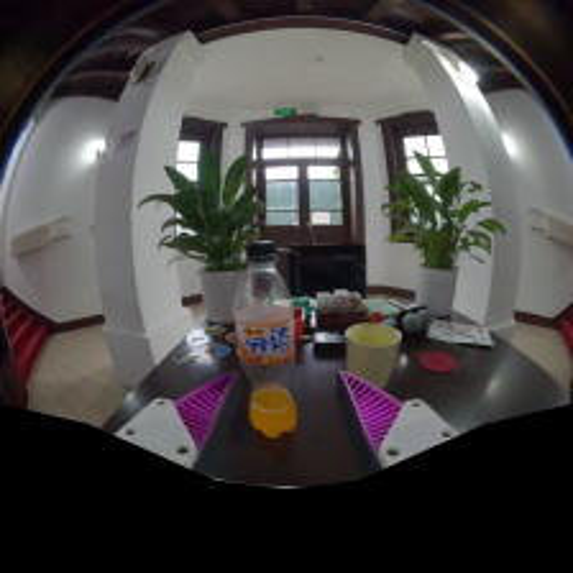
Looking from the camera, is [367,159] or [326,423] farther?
[367,159]

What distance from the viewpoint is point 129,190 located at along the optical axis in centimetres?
94.1

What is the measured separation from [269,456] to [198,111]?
4.528 metres

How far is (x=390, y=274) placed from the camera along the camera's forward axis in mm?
3584

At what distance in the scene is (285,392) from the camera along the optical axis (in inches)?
10.03

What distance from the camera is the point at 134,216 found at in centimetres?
100.0

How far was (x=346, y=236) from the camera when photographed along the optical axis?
376.0 centimetres

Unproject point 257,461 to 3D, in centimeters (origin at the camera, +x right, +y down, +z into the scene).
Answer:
(-3.7, 21.1, 20.2)

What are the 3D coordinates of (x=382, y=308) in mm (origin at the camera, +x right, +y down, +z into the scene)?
(283, 69, 626)

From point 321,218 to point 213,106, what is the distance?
2.911 m

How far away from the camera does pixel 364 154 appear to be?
3137 millimetres

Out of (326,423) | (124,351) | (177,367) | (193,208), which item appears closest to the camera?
(326,423)

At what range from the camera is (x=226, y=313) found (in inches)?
25.83

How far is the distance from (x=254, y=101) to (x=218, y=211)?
3.753 metres

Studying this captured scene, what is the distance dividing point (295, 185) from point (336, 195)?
74.0cm

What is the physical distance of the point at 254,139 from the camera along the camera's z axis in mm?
3322

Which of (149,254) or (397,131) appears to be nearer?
(149,254)

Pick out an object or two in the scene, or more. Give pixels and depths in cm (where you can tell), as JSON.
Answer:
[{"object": "small orange cup", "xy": [272, 408], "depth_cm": 24.7}, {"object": "yellow-green cup", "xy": [374, 349], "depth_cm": 30.5}, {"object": "clear bottle", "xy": [262, 313]}]
